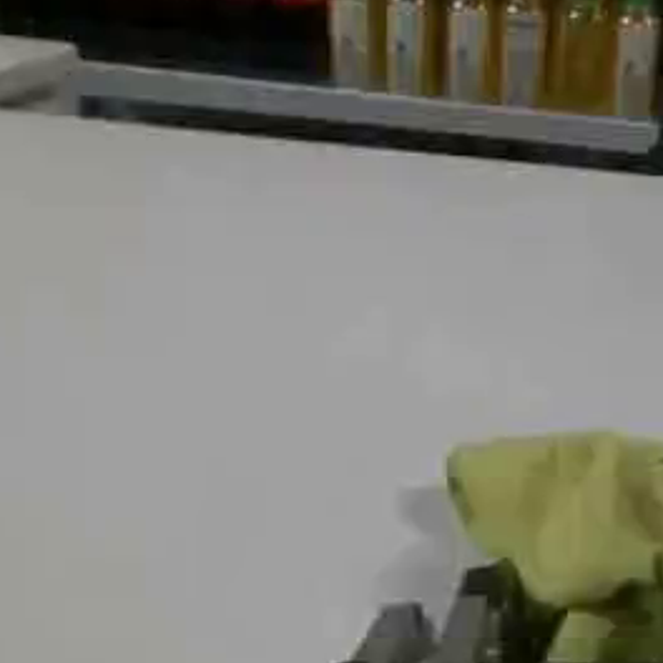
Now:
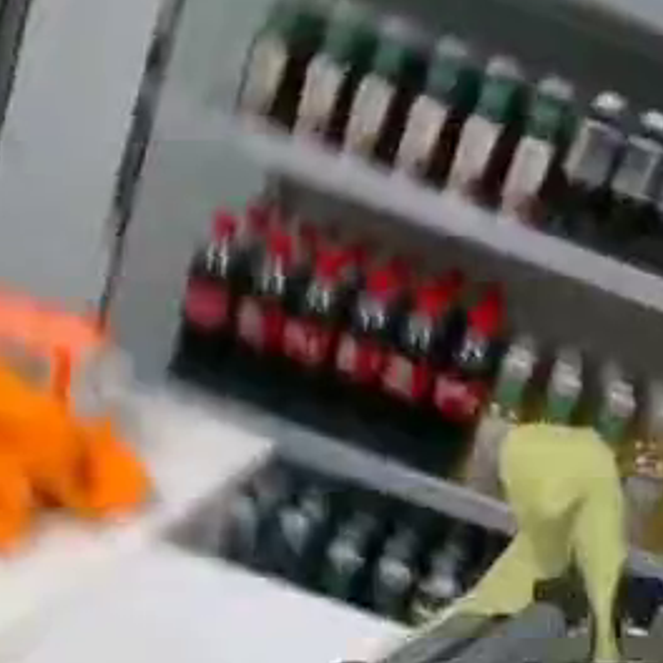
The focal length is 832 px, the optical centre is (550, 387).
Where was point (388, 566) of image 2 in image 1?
hidden
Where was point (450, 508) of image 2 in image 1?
[325, 113]
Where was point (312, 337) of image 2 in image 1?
out of view
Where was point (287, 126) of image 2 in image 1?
out of view
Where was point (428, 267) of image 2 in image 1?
out of view
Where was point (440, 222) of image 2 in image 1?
out of view
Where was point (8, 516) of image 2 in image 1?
out of view
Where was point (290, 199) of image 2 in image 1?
out of view
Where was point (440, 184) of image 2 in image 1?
out of view
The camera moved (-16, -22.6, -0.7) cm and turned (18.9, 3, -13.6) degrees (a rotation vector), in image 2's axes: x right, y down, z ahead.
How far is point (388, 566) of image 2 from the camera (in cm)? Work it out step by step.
In image 1: hidden, so can't triangulate
Estimated depth ≈ 118.0 cm
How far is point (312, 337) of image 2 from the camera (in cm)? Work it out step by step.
In image 1: out of view, so can't triangulate
Estimated depth ≈ 111.1 cm
